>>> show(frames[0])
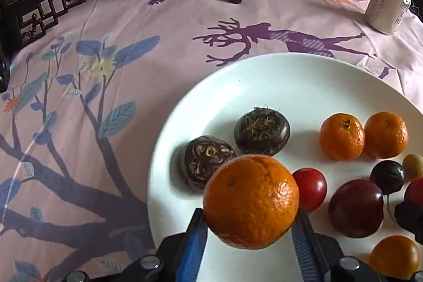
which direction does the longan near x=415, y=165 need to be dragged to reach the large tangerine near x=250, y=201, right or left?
left

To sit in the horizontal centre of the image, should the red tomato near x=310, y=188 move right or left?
left

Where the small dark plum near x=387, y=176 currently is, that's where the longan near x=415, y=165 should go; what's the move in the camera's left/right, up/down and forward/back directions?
left: 3.6 cm; down: 0.7 cm; back: 0.9 cm

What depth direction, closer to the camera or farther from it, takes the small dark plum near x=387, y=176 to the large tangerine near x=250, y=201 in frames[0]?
closer

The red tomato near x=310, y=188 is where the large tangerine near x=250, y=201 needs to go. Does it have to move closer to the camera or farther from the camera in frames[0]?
farther

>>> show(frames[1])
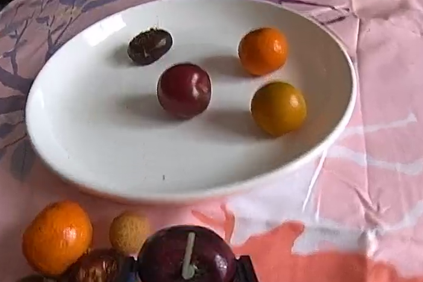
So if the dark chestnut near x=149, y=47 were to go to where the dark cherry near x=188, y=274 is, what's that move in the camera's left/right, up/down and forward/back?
right: 3.5 cm; down: 14.2 cm; back: 20.6 cm

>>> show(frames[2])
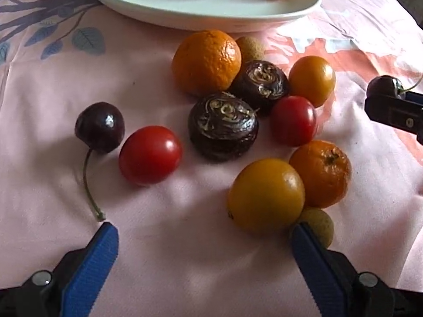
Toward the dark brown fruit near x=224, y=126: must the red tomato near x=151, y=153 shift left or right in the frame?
right

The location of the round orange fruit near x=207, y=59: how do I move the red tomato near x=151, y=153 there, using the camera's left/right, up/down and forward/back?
right: 2.7 cm; up: 5.4 cm; forward: 2.1 cm

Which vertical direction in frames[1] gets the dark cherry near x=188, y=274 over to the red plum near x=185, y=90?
up

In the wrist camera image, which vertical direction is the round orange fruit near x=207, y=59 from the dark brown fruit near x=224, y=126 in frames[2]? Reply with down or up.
up

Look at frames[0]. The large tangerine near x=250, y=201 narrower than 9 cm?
yes

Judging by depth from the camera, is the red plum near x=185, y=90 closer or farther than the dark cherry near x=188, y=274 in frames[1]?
farther

